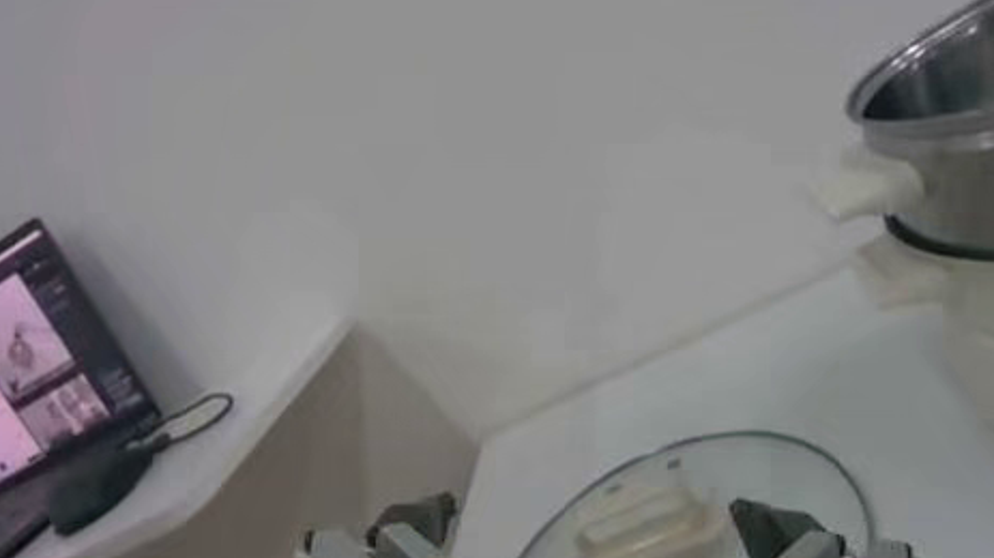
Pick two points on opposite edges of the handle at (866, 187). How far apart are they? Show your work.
Actual span ≈ 4.3 cm
Edge pixels: (830, 217), (899, 162)
Apparent span = sqrt((899 - 830)^2 + (217 - 162)^2) = 88 px
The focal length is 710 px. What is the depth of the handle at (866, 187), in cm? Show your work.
Depth = focal length * actual span / apparent span = 710 * 4.3 / 88 = 34.7 cm
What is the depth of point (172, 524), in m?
0.490
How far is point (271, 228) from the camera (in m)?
0.761
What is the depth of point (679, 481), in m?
0.564
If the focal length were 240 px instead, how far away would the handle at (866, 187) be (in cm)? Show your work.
Depth = focal length * actual span / apparent span = 240 * 4.3 / 88 = 11.7 cm
